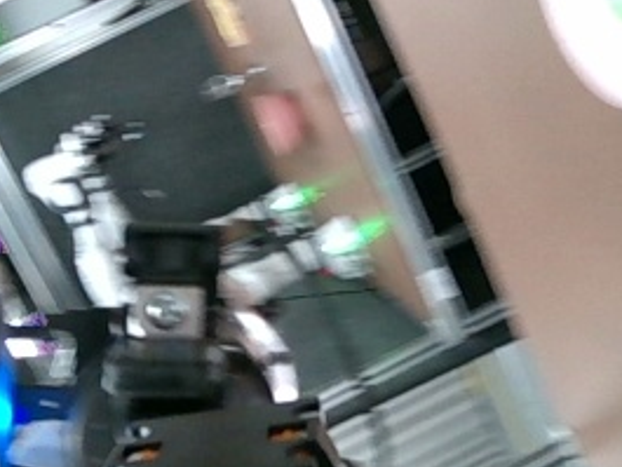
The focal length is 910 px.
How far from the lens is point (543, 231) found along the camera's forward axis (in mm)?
1198

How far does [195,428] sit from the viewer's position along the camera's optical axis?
0.158 meters

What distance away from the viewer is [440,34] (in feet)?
3.987

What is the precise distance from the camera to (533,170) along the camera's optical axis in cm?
112.6

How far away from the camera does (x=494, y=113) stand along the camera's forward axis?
1168mm

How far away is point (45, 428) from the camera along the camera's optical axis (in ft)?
1.022

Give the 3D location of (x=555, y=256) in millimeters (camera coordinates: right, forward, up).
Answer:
(321, 1197, -31)

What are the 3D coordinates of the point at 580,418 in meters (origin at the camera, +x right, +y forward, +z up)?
(0.426, 1.433, -0.292)

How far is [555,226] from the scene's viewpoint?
114.6cm

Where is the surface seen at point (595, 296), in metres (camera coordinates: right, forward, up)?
(0.351, 1.122, -0.078)

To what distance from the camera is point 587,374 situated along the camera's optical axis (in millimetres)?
1294

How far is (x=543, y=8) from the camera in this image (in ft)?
2.933

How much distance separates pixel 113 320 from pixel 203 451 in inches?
6.50
